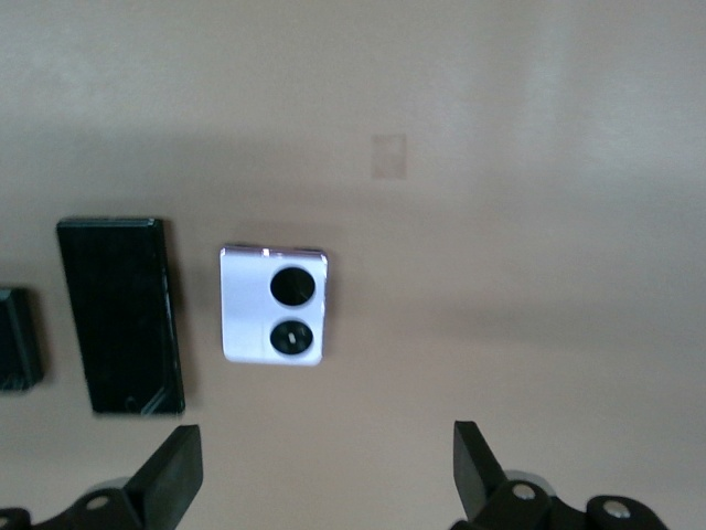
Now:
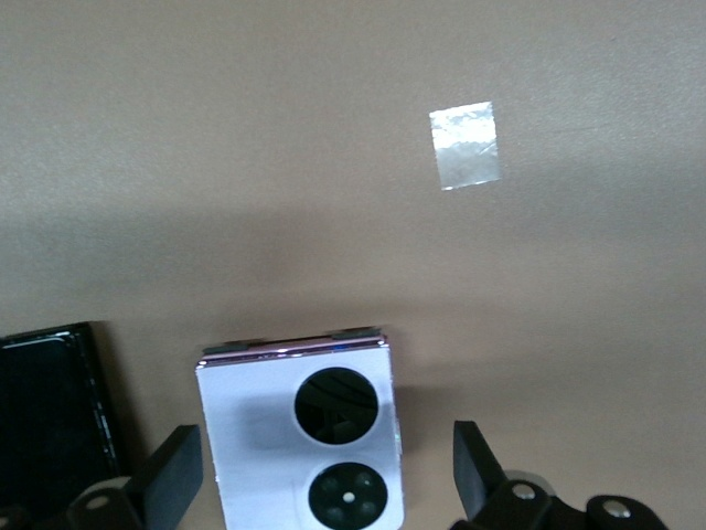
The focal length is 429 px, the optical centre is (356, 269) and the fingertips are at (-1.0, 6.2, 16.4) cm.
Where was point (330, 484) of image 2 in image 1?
[283, 328]
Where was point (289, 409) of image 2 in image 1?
[267, 283]
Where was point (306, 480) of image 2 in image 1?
[269, 324]
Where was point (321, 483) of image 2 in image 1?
[278, 327]
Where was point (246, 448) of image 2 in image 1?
[240, 301]
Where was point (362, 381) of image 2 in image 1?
[308, 276]
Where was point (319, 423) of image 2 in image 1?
[281, 293]
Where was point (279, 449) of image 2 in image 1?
[258, 305]
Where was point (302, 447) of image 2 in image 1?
[270, 306]
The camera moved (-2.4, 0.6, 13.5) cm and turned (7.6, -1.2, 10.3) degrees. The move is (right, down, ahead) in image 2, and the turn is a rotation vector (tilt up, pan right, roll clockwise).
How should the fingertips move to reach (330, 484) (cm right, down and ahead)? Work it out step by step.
Match in image 1: (283, 328)
Lens distortion: small
Without the rotation = (283, 328) rotated by (-7.6, 1.2, -10.3) degrees = (307, 399)
Disparity in y = 399 - 484 = -85 px
Pixels from centre = 399 - 269 = 130 px
Depth = (focal length * move down - pixels from centre * move ahead) / disparity = (429 * 0.6 - 130 * 13.5) / (-85) = (257.4 - 1755) / (-85) = -1497.6 / (-85) = 17.6 cm
Right of the camera = (x - centre x) * depth / focal length = (330 - 356) * 17.6 / 429 = -1.1 cm
Down from the camera = (y - centre y) * depth / focal length = (484 - 269) * 17.6 / 429 = 8.8 cm
From the fingertips = (right, down, depth) - fingertips = (-1.1, 8.8, 17.6) - (-1.0, 6.2, 16.4) = (-0.1, 2.6, 1.2) cm
Between the fingers? no
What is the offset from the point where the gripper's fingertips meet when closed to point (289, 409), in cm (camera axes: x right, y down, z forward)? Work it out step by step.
Match in image 1: (267, 283)
Lens distortion: small
Without the rotation = (267, 283) rotated by (-7.6, 1.2, -10.3) degrees = (284, 355)
Disparity in y = 355 - 409 = -54 px
Pixels from centre = 355 - 269 = 86 px
Depth = (focal length * move down - pixels from centre * move ahead) / disparity = (429 * 0.6 - 86 * 13.5) / (-54) = (257.4 - 1161) / (-54) = -903.6 / (-54) = 16.7 cm
Right of the camera = (x - centre x) * depth / focal length = (289 - 356) * 16.7 / 429 = -2.6 cm
Down from the camera = (y - centre y) * depth / focal length = (409 - 269) * 16.7 / 429 = 5.4 cm
From the fingertips = (right, down, depth) - fingertips = (-2.6, 5.4, 16.7) - (-1.0, 6.2, 16.4) = (-1.6, -0.8, 0.3) cm
Between the fingers? yes
